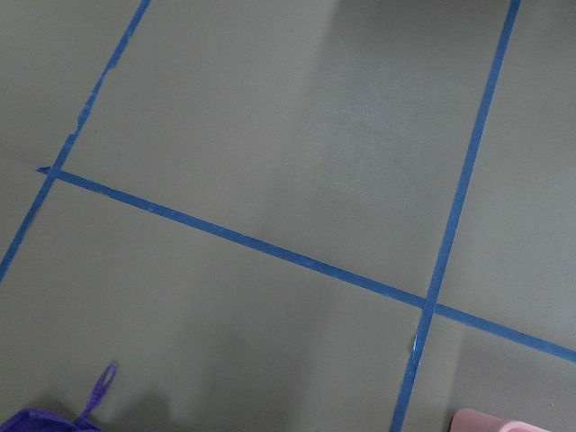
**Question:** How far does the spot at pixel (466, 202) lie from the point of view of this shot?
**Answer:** ~415 mm

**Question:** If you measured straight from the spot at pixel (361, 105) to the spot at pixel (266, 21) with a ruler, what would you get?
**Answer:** ~148 mm

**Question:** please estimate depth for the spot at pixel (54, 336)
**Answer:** ~390 mm

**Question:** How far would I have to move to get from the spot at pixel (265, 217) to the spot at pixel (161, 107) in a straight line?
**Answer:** ~167 mm

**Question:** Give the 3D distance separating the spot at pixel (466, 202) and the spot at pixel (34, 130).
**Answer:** ~456 mm

